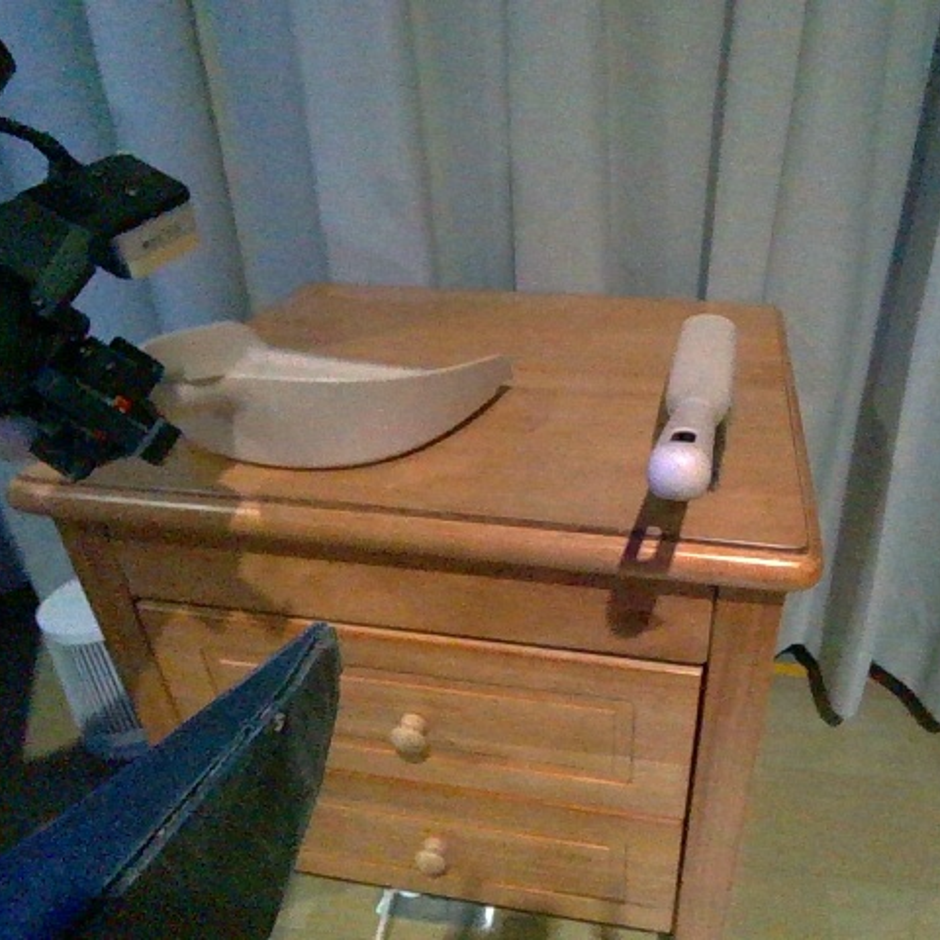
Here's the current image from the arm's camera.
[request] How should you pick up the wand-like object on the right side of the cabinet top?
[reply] Grip it gently around its thicker cylindrical body and lift it slowly, so it doesn't roll off the edge.
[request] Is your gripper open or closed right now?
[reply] I can't tell for certain, because the view doesn't clearly show both of my gripper's jaws.
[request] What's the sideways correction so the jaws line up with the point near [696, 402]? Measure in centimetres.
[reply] right 4.8
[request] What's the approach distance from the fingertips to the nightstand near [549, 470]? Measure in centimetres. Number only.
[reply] 32.2
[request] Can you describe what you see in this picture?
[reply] A wooden cabinet with round-knobbed drawers stands in front of pale curtains, with a curved beige object and a light-coloured wand-like object with a rounded end on its top, and dark robot parts at the left.
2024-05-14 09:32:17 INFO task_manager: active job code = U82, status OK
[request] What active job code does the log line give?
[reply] U82
